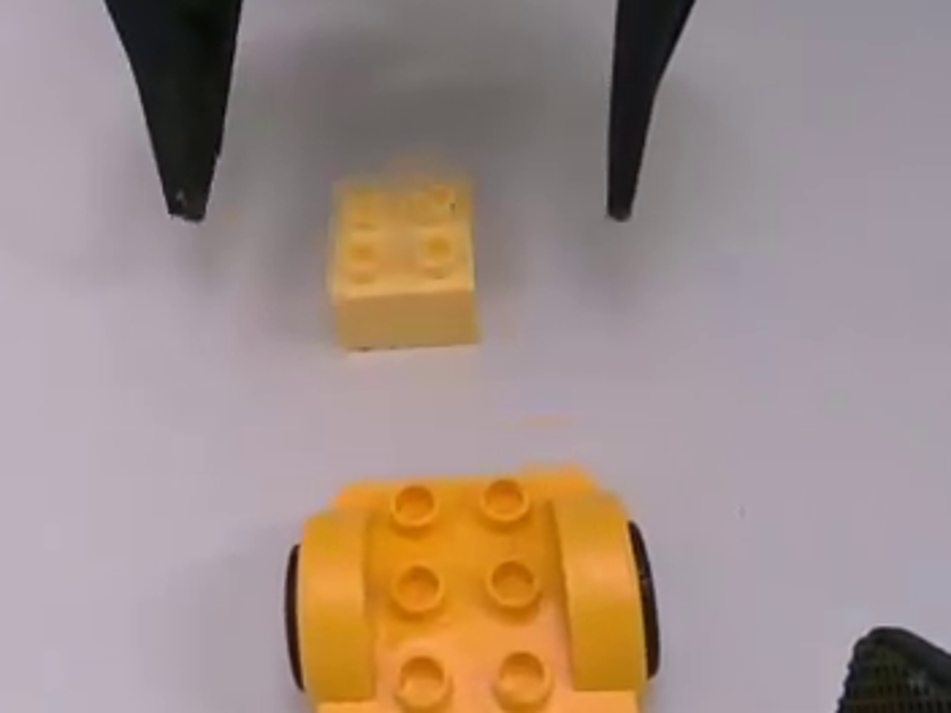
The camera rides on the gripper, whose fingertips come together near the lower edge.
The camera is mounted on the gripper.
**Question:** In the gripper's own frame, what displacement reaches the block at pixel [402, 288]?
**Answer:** right: 0.016 metres / down: 0.024 metres / forward: 0.138 metres

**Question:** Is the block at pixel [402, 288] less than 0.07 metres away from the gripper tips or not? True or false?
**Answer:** false

